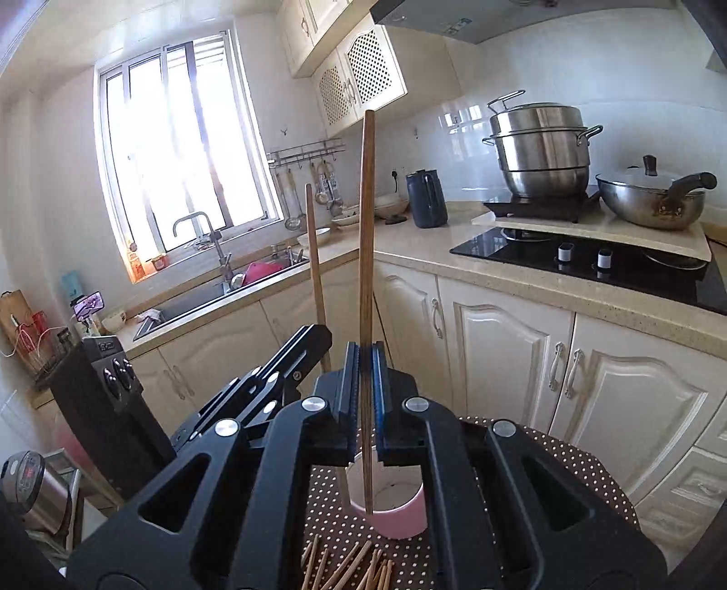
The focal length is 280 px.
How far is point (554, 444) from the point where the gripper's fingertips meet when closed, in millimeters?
362

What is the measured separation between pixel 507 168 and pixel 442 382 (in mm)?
816

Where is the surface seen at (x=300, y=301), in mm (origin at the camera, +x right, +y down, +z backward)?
(-245, 68, -1058)

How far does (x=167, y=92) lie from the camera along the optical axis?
1.071m

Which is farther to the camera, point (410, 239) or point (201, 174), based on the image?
point (201, 174)

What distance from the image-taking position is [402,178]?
1.716 metres

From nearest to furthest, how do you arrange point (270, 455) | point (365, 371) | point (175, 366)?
point (270, 455), point (365, 371), point (175, 366)

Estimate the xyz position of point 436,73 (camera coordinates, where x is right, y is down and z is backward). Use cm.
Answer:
(31.9, -91.9, -93.1)

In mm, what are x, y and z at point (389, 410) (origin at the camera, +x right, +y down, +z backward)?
(8, 39, -80)

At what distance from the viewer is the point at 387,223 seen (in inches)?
56.62

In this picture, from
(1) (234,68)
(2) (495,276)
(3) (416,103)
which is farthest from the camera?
(1) (234,68)

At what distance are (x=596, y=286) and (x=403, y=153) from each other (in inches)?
56.98

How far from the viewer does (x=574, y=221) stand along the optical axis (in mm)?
559

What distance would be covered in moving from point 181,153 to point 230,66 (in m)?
0.663

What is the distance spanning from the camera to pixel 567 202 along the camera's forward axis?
1.940 feet

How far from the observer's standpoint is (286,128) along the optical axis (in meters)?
1.430

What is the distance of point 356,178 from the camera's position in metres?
1.716

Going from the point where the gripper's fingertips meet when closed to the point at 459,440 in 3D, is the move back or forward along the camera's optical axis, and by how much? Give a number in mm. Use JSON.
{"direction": "back", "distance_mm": 66}

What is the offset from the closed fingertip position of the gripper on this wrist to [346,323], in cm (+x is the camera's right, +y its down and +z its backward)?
(-7.4, 13.3, -105.0)

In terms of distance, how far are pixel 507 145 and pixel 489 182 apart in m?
0.605

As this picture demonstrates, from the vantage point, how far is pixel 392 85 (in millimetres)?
920

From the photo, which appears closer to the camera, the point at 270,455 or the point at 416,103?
the point at 270,455

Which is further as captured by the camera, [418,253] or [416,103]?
[416,103]

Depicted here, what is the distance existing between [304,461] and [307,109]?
5.978ft

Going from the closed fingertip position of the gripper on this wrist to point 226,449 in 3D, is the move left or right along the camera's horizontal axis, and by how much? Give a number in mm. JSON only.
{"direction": "left", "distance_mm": 37}

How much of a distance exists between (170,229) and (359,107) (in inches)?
48.91

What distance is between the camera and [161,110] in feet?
3.619
